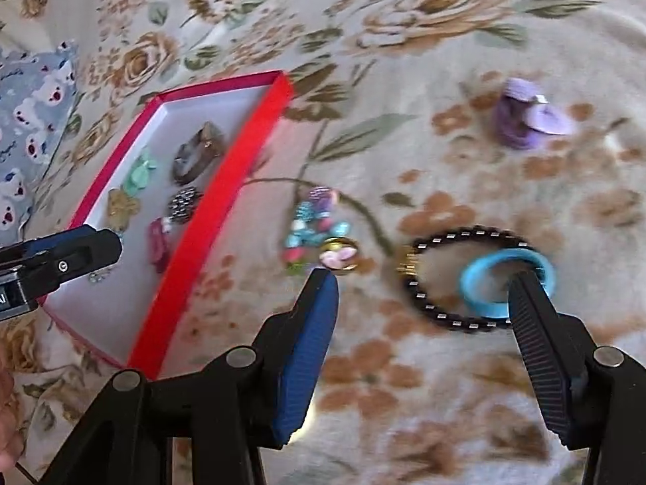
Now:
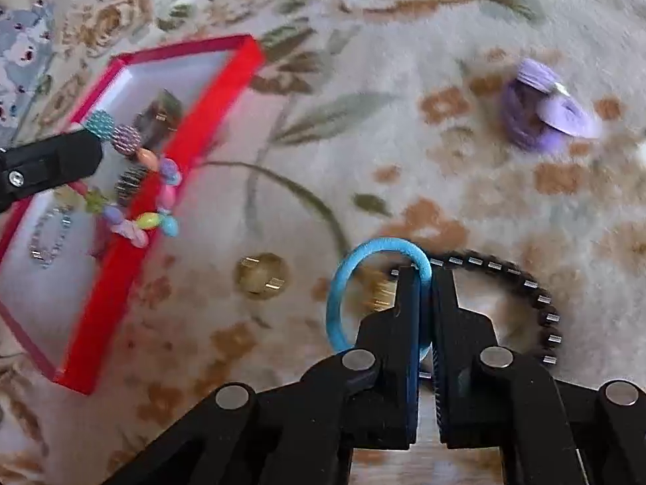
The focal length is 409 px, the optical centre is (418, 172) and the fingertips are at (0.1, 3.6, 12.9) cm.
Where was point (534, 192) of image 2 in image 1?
[523, 179]
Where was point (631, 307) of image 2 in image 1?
[602, 254]
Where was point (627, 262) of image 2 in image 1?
[597, 222]
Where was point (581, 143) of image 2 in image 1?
[559, 139]
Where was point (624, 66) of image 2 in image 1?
[595, 76]
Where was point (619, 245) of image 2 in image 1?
[590, 211]
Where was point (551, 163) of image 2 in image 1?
[536, 156]
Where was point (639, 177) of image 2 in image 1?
[605, 160]
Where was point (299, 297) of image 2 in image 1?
[346, 274]
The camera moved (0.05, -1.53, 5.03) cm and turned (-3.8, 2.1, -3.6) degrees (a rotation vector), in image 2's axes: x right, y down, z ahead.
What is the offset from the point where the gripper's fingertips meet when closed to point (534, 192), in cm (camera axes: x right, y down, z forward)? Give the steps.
Match in image 1: (523, 179)
Lens distortion: small
With the camera's turn undone = (523, 179) rotated by (3.8, -2.1, 3.6) degrees = (507, 158)
Disparity in y = 158 - 192 = -34 px
Pixels from centre = 158 - 172 = -14 px
Depth = (focal length · move down - pixels from centre · move ahead) / disparity = (409 · (-1.53) - (-14) · 5.03) / (-34) = (-625.77 - (-70.42)) / (-34) = -555.35 / (-34) = 16.3 cm
Right of the camera = (x - centre x) · depth / focal length = (534 - 418) · 16.3 / 409 = 4.6 cm
Down from the camera = (y - centre y) · depth / focal length = (192 - 172) · 16.3 / 409 = 0.8 cm
Offset = (right, down, depth) - fingertips = (4.6, 0.8, 16.3) - (0.1, 3.6, 12.9) = (4.5, -2.8, 3.4) cm
Between the fingers? no
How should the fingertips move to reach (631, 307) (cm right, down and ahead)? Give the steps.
Match in image 1: (602, 254)
Lens distortion: too large to triangulate
Estimated depth ≈ 11.8 cm
Right of the camera ≈ 7.1 cm
Down from the camera ≈ 4.5 cm
Offset = (right, down, depth) - fingertips = (7.1, 4.5, 11.8) - (0.1, 3.6, 12.9) = (7.0, 0.9, -1.1) cm
Between the fingers? no
